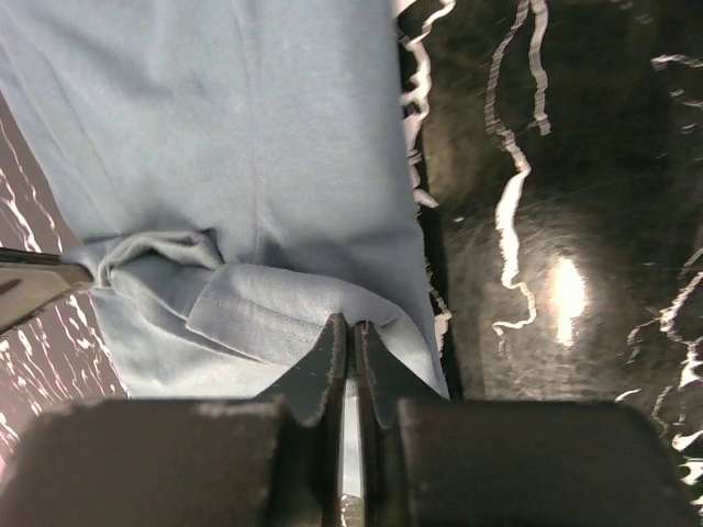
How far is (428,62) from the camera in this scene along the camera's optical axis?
15.6cm

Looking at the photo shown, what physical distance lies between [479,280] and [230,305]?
114 millimetres

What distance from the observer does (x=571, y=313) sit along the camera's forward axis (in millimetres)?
175

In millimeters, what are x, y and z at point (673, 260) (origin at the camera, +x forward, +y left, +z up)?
(150, -112, 3)

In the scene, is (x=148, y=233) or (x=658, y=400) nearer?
(x=658, y=400)

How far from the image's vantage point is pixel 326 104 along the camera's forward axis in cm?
16.7

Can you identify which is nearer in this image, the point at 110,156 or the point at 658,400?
the point at 658,400

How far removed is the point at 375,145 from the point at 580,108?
0.072 m

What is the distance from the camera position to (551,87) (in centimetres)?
14.3

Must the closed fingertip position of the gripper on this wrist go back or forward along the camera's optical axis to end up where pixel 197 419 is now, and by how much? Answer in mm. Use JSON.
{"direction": "back", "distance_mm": 116}

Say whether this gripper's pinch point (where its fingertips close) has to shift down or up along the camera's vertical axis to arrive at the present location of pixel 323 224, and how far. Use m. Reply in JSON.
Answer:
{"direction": "up", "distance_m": 0.038}

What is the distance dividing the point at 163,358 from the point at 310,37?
21.2cm

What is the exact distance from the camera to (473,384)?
0.694 feet

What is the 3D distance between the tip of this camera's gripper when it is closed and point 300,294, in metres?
0.036

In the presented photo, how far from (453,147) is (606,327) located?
95 millimetres

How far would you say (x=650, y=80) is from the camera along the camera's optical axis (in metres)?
0.131

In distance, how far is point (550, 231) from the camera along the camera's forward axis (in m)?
0.164

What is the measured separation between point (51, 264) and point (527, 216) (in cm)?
27.4

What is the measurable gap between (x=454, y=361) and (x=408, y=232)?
75 millimetres

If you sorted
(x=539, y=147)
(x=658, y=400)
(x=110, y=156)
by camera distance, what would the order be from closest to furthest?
(x=539, y=147) < (x=658, y=400) < (x=110, y=156)

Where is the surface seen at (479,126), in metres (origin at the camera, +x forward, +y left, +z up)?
(0.158, -0.046, 0.052)

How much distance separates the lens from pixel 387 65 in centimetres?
15.8

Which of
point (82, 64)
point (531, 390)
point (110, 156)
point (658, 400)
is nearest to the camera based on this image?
point (658, 400)

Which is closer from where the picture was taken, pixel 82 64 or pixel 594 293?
pixel 594 293

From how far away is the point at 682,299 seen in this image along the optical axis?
0.506 ft

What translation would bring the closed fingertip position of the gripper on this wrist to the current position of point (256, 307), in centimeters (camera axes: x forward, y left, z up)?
(4.5, 4.3, 0.1)

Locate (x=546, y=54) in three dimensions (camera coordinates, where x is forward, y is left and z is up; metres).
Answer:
(0.140, -0.062, 0.070)
